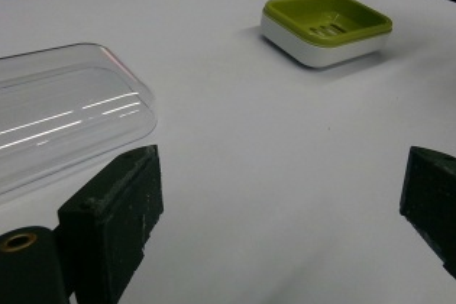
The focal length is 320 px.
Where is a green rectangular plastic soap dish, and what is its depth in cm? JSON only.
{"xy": [323, 38], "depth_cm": 28.5}
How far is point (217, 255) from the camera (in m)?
0.166
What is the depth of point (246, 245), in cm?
17.2
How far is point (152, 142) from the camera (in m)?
0.212
